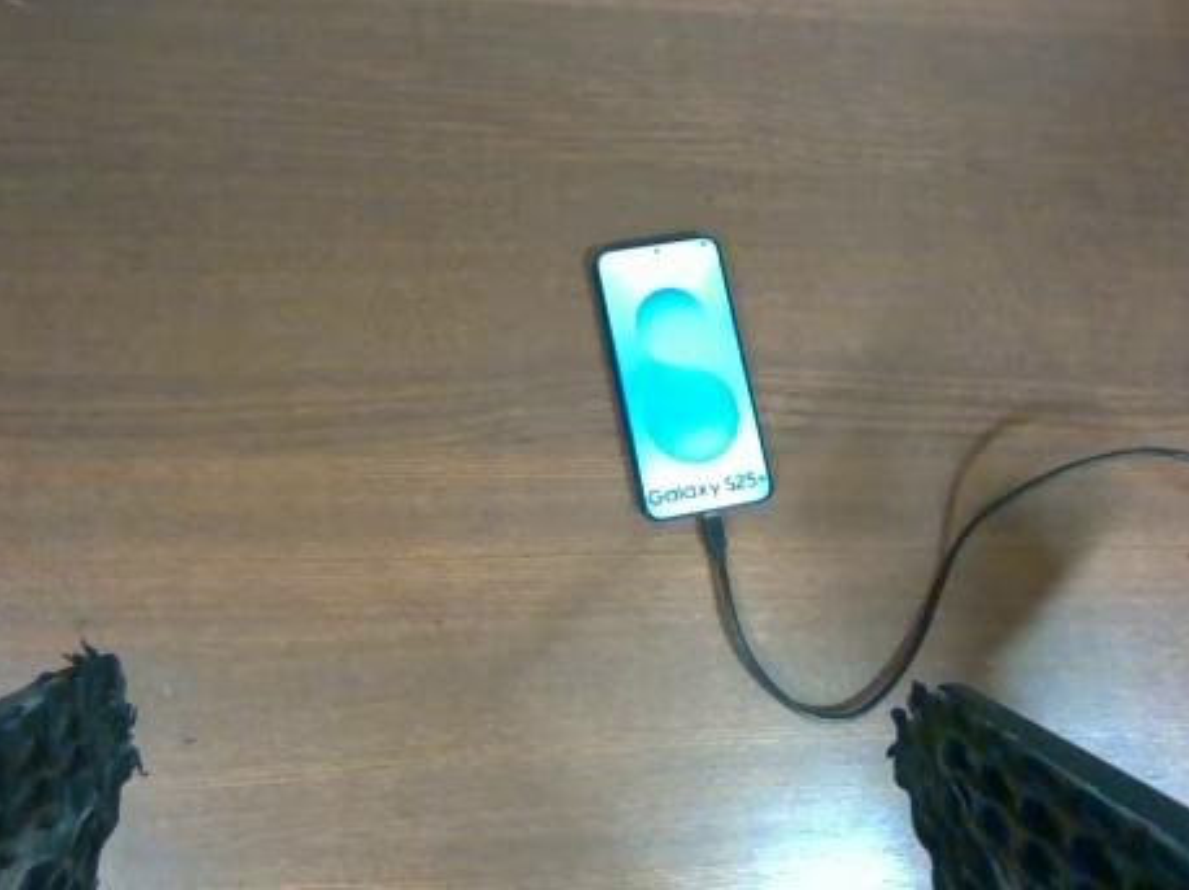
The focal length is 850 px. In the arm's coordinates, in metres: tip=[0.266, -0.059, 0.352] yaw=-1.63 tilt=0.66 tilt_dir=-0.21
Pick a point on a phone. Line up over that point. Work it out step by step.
Phone: at (665, 291)
Going straight down, the gripper lands at: (446, 618)
Gap right in the image: about 0.121 m
Gap up in the image: about 0.186 m
Image right, in the arm's axes = (cos(yaw), sin(yaw)) = (cos(-1.63), sin(-1.63)) = (-0.059, -0.998)
Image up, in the arm's axes = (-sin(yaw), cos(yaw)) = (0.998, -0.059)
Move = gap right * image right + gap up * image up = 0.121 * (-0.059, -0.998) + 0.186 * (0.998, -0.059) = (0.178, -0.132) m
Target = tip + move = (0.266, -0.059) + (0.178, -0.132) = (0.444, -0.191) m
Distance to move = sqrt(0.178^2 + (-0.132)^2) = 0.222 m
Lined up to begin with (within 0.02 m)? 0.222 >= 0.02, so no
